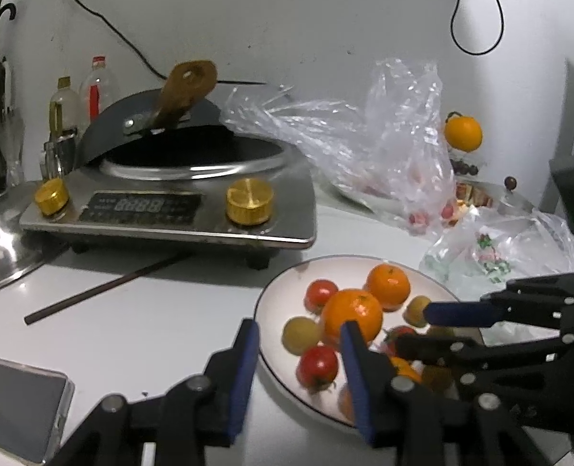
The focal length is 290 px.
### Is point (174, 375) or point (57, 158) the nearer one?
point (174, 375)

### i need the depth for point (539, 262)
12.7 inches

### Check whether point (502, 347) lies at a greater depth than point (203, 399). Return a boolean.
true

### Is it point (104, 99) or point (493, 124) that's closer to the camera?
point (104, 99)

